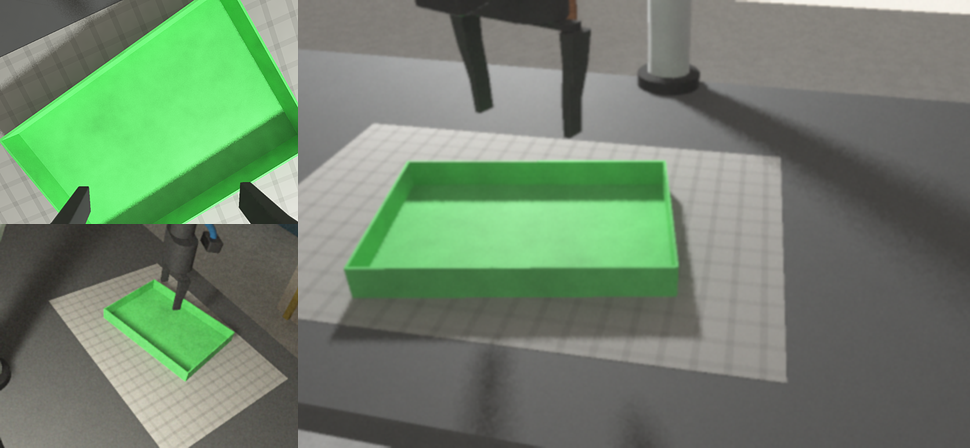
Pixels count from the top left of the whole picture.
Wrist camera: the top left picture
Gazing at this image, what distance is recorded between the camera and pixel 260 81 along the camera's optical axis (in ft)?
0.72

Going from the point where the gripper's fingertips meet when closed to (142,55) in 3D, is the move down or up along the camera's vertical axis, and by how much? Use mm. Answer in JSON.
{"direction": "up", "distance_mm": 111}

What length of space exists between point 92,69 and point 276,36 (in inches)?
7.97

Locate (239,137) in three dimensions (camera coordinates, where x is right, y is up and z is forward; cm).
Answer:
(10.4, -2.9, 22.9)

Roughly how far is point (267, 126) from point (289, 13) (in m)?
0.12

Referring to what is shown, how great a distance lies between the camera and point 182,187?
238 millimetres

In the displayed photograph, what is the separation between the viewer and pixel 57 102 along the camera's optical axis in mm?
200

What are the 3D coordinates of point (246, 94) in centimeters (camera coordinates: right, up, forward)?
(10.8, 1.9, 22.1)

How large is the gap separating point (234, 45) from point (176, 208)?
0.646 feet

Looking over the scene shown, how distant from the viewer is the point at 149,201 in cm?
24.1

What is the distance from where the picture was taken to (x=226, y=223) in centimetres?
24.9

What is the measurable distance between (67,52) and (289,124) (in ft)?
0.85

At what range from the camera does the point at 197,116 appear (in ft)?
0.74

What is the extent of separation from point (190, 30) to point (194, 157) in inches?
5.54

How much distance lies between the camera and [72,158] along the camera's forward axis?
9.12 inches

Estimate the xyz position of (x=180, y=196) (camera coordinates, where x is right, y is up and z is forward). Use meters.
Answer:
(0.038, -0.101, 0.240)

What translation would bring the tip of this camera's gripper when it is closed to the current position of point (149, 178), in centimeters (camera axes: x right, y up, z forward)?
(-1.0, -2.6, 11.4)

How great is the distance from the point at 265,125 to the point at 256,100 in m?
0.03

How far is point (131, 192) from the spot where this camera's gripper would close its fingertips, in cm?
12.9

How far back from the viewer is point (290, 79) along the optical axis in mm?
222

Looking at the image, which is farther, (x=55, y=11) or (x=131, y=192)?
(x=131, y=192)

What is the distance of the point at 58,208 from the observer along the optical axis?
213 mm

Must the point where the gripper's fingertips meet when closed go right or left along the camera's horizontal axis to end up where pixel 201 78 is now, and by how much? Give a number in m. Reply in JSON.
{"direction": "right", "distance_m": 0.047}

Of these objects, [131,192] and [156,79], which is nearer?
[156,79]
